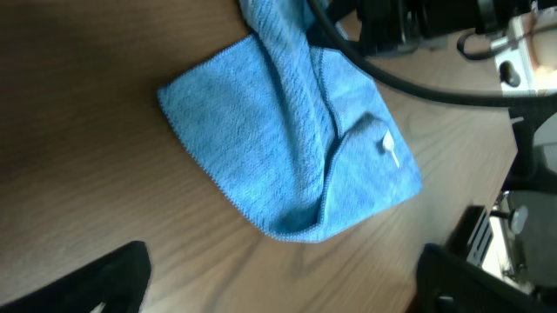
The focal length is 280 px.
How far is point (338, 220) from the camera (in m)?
0.24
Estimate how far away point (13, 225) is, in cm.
13.0
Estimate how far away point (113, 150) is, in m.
0.16
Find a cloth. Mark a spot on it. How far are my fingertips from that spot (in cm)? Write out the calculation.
Where the fingertips would meet: pixel (278, 257), depth ≈ 9.5 cm
Cloth: pixel (281, 121), depth ≈ 22.7 cm
Ahead = object depth - fingertip depth = 22.7 - 9.5 = 13.2 cm
Right of the fingertips ≈ 0.1 cm
Down from the fingertips ≈ -6.2 cm
Straight-line distance = √(ahead² + right² + down²) = √(13.2² + 0.1² + (-6.2)²) = 14.6 cm
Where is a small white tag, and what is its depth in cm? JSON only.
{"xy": [387, 140], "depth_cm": 28.7}
